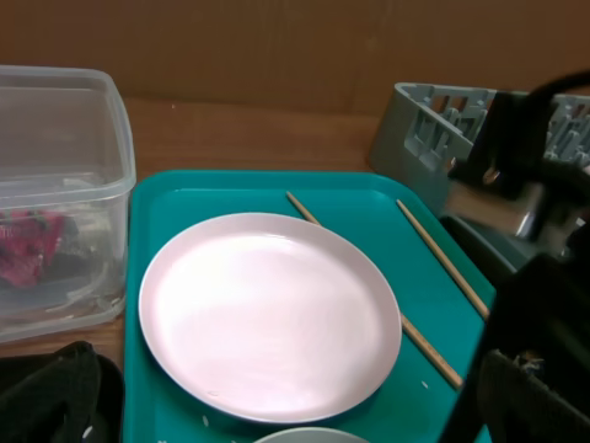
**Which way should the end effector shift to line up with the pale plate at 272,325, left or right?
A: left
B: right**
A

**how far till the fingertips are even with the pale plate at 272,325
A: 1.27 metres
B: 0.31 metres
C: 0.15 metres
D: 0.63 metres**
C

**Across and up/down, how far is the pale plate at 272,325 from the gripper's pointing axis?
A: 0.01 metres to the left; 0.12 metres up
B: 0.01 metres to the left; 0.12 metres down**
B

